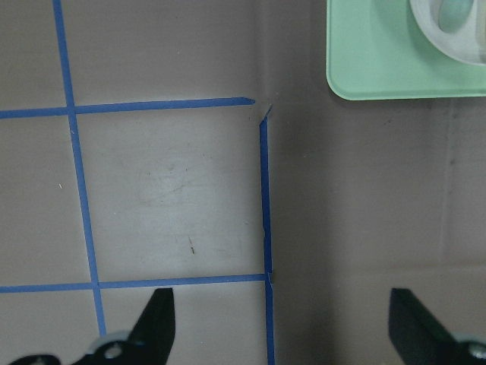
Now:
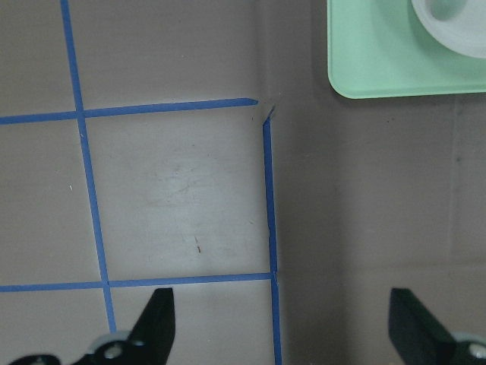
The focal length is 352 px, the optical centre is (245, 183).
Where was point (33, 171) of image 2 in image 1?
[21, 168]
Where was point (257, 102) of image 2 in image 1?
[254, 101]
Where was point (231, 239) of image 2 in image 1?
[226, 240]
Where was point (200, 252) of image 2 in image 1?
[193, 252]
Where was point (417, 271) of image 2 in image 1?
[410, 272]
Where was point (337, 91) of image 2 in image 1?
[335, 92]
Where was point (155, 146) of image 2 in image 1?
[149, 144]
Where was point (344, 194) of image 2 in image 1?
[340, 195]
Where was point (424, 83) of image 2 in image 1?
[421, 86]
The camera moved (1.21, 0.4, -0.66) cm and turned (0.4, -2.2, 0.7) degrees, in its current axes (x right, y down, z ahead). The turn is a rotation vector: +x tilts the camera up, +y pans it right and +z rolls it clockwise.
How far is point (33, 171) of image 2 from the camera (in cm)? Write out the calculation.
Match in image 1: (21, 168)
Lens distortion: small
Corrected for the turn = (21, 168) rotated by (-0.4, 2.2, -0.7) degrees = (39, 173)
Parallax in x = 39 - 33 = 6 px, too small to triangulate
Depth: about 46.7 cm
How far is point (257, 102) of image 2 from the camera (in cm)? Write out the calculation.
Match in image 1: (254, 101)
Lens distortion: small
Corrected for the turn = (254, 101) rotated by (-0.4, 2.2, -0.7) degrees = (267, 103)
Parallax in x = 267 - 257 = 10 px
Pixels from centre = 267 - 245 = 22 px
Depth = (focal length * move right - pixels from centre * move ahead) / parallax = (352 * 1.21 - 22 * (-0.66)) / 10 = (425.92 - (-14.52)) / 10 = 440.44 / 10 = 44.0 cm
